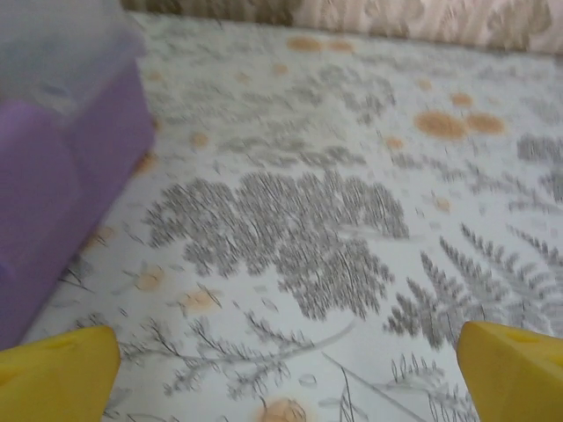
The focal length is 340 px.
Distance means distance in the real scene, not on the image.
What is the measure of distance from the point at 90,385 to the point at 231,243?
114 millimetres

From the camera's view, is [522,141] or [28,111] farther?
[522,141]

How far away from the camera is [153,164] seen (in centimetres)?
23.2

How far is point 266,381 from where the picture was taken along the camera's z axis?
0.144 metres

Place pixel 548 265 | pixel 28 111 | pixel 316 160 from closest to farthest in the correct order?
pixel 28 111 < pixel 548 265 < pixel 316 160

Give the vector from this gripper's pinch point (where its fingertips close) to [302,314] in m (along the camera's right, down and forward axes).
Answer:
(0.008, 0.014, 0.072)

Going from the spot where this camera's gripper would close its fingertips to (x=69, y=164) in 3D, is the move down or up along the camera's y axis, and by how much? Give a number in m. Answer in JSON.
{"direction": "up", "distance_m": 0.055}

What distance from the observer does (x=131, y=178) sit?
222 mm

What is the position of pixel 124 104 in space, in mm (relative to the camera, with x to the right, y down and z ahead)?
(-91, -61, 194)

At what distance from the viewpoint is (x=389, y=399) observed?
0.142m

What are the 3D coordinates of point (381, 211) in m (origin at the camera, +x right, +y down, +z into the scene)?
(0.061, 0.000, 0.214)

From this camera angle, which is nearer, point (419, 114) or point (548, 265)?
point (548, 265)

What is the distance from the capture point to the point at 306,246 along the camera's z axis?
19.3 centimetres

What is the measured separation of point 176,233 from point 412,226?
0.139 metres

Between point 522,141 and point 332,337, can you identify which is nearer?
point 332,337

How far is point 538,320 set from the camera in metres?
0.169

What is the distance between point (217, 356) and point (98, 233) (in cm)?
10.0

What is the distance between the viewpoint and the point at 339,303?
0.171 m

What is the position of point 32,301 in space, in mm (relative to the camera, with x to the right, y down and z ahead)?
(-110, 40, 149)

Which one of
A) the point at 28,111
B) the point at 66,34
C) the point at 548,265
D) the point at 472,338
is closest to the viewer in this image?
the point at 472,338

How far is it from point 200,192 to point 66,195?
8.2 centimetres

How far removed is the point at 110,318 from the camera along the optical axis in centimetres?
15.9

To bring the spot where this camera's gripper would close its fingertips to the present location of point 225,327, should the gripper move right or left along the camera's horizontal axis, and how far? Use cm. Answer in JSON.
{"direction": "left", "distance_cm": 2.8}

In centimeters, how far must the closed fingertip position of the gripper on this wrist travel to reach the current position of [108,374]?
4.9

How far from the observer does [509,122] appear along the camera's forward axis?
0.954 ft

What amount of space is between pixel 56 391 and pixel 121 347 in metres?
0.087

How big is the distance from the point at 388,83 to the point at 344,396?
28.3cm
